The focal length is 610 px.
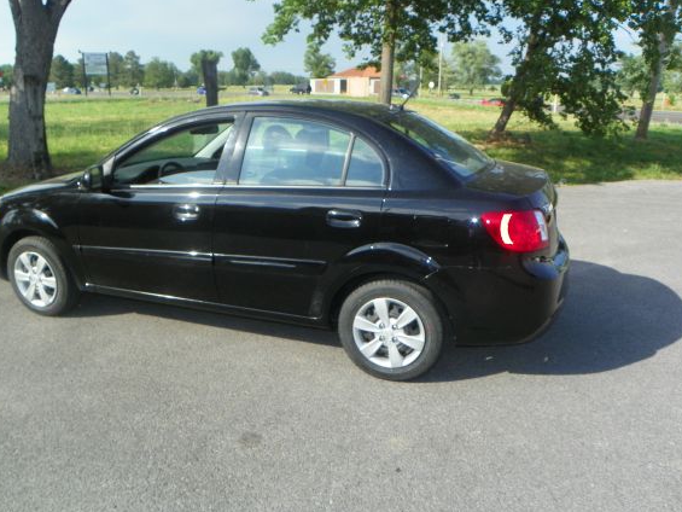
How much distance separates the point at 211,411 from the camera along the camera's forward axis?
136 inches

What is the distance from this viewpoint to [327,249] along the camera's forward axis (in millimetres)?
3793

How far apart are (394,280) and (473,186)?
0.74 m

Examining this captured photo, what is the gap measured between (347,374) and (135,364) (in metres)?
1.43

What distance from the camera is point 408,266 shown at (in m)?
3.61

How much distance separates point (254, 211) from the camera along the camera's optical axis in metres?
3.96

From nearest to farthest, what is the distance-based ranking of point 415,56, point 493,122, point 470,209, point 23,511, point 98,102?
point 23,511 → point 470,209 → point 415,56 → point 493,122 → point 98,102

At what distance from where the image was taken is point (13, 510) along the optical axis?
2.62m

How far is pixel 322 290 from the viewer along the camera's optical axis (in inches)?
153

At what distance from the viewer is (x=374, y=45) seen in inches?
623

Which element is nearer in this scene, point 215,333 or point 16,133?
point 215,333

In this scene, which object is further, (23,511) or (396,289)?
(396,289)

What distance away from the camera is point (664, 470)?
294 cm

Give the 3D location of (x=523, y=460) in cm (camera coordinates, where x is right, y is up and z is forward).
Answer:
(91, -102, 301)

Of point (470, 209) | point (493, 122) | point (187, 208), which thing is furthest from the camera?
point (493, 122)

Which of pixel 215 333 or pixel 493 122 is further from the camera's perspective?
pixel 493 122

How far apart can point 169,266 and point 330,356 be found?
131 cm

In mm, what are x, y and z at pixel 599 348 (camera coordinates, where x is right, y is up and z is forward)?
(1829, -654, 4307)

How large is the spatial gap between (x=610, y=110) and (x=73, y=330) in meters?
14.0

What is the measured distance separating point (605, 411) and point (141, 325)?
3339 mm

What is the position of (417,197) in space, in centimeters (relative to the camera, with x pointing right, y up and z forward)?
(45, 35, 361)

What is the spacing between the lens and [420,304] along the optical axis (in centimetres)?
363

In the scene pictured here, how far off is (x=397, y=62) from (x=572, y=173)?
20.6 feet
